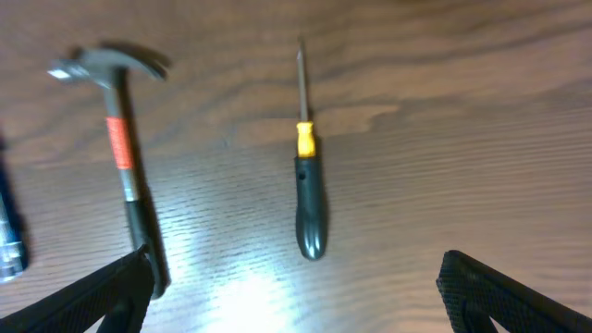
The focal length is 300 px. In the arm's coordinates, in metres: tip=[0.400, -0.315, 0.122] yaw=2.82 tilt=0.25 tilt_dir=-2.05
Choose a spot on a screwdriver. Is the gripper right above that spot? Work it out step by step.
Screwdriver: pixel (311, 209)
Spot straight below the gripper: (286, 180)
Offset right in the picture ~ 0.017 m
Offset up in the picture ~ -0.016 m
Picture right, in the arm's axes = (cos(yaw), sin(yaw)) = (cos(2.82), sin(2.82)) = (-0.949, 0.316)
Picture up, in the arm's axes = (-sin(yaw), cos(yaw)) = (-0.316, -0.949)
Move = offset right * picture right + offset up * picture up = 0.017 * (-0.949, 0.316) + (-0.016) * (-0.316, -0.949) = (-0.011, 0.021) m
Goal = tip + move = (0.400, -0.315) + (-0.011, 0.021) = (0.389, -0.294) m
Distance to move = sqrt((-0.011)**2 + 0.021**2) = 0.024 m
Lined up (within 0.02 m)? 0.024 >= 0.02, so no
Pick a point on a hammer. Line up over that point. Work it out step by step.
Hammer: pixel (99, 65)
Spot straight below the gripper: (286, 180)
Offset right in the picture ~ -0.123 m
Offset up in the picture ~ 0.080 m
Picture right, in the arm's axes = (cos(yaw), sin(yaw)) = (cos(2.82), sin(2.82)) = (-0.949, 0.316)
Picture up, in the arm's axes = (-sin(yaw), cos(yaw)) = (-0.316, -0.949)
Move = offset right * picture right + offset up * picture up = -0.123 * (-0.949, 0.316) + 0.080 * (-0.316, -0.949) = (0.091, -0.115) m
Goal = tip + move = (0.400, -0.315) + (0.091, -0.115) = (0.491, -0.430) m
Distance to move = sqrt(0.091**2 + (-0.115)**2) = 0.147 m
Lined up to begin with (within 0.02 m)? 0.147 >= 0.02, so no
